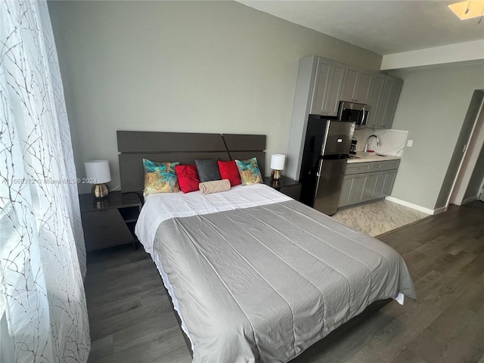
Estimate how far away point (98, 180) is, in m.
2.17
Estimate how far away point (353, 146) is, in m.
4.35
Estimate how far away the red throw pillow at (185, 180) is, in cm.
250.8
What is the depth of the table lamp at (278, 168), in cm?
316.6
